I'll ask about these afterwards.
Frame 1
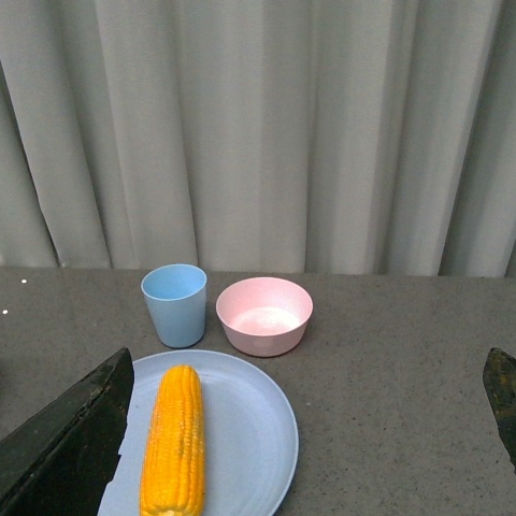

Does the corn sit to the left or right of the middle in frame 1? Left.
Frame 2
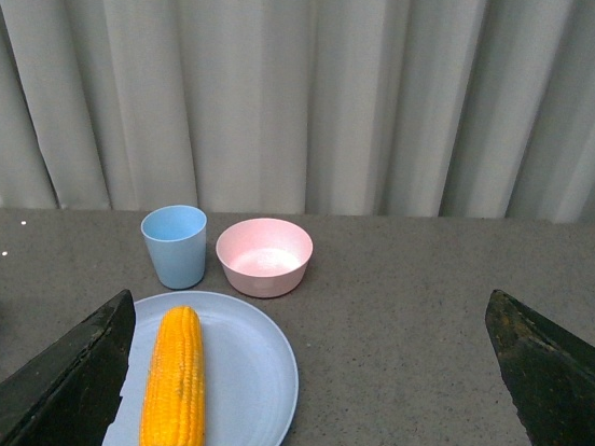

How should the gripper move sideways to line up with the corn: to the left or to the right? Left.
